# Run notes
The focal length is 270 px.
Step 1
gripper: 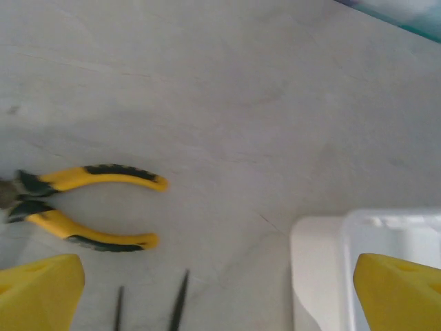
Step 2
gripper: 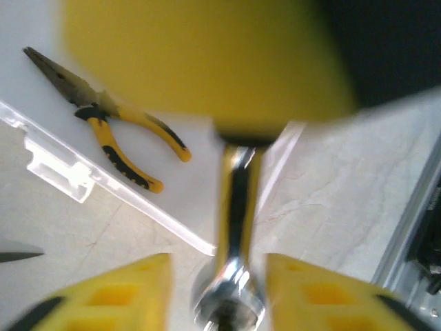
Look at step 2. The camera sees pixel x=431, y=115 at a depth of 42.3 centimeters.
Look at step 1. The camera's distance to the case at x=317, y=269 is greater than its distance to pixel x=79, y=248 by 3.3 centimeters.
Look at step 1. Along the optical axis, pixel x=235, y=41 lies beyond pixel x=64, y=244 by 7.2 centimeters.
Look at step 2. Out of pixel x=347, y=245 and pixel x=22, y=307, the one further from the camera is pixel x=347, y=245.
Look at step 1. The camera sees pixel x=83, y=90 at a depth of 20.3 centimeters.
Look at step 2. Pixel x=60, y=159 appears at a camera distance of 15.8 centimeters.
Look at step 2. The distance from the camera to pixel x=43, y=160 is 20.9 centimeters.
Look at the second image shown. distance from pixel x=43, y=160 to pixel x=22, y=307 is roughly 10.7 centimeters
